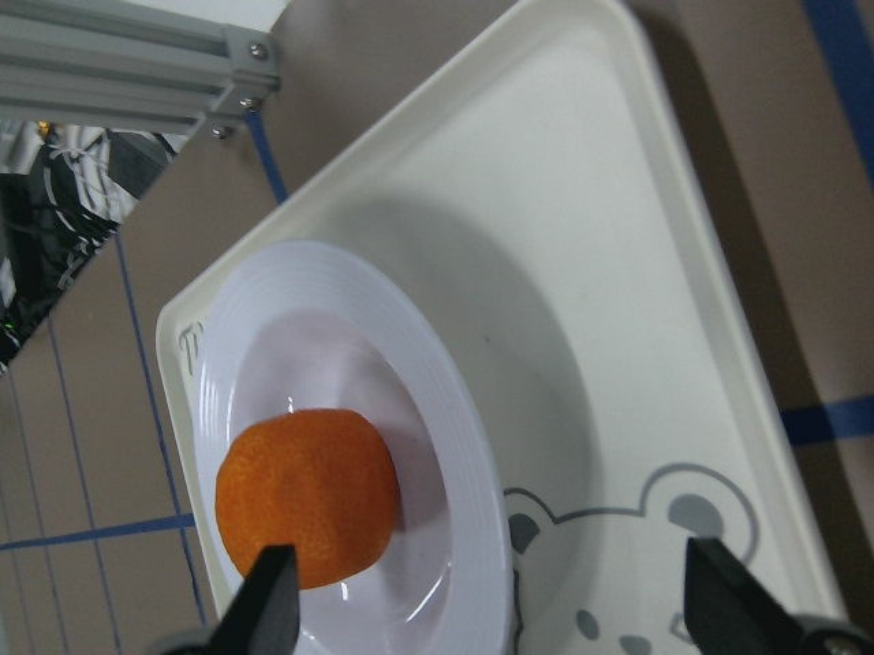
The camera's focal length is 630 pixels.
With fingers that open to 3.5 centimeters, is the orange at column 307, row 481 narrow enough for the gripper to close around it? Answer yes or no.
no

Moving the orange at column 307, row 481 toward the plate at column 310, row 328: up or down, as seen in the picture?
up

